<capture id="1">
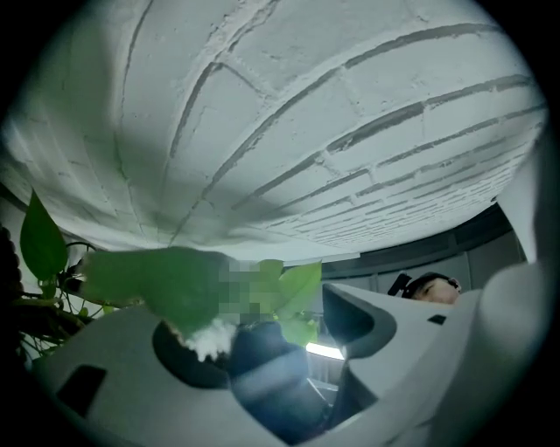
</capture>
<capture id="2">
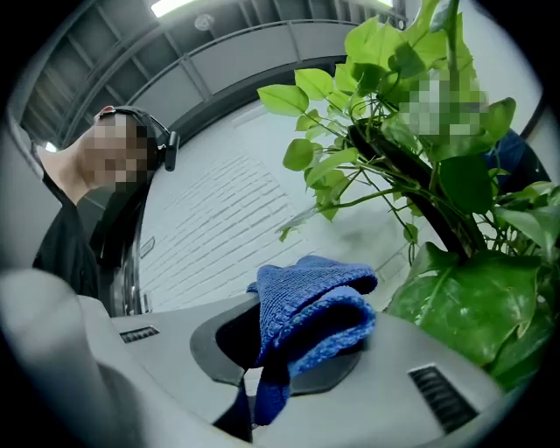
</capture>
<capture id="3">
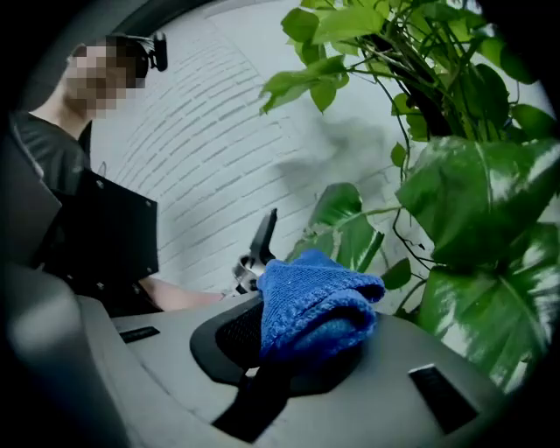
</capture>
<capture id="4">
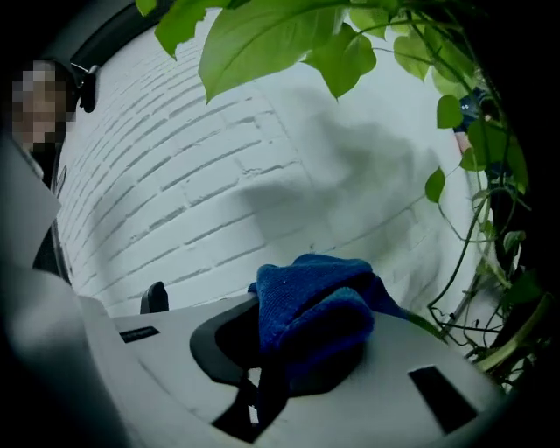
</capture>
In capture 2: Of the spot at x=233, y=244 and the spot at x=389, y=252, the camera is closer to the spot at x=389, y=252.
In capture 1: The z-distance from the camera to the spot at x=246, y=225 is 36.0 centimeters.
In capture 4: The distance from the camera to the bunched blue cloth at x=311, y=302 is 6.5 centimeters.
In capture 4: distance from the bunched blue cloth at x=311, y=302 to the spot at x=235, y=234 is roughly 22.2 centimeters
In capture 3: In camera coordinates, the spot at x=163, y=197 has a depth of 48.6 centimeters.
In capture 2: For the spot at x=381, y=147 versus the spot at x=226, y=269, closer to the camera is the spot at x=381, y=147.
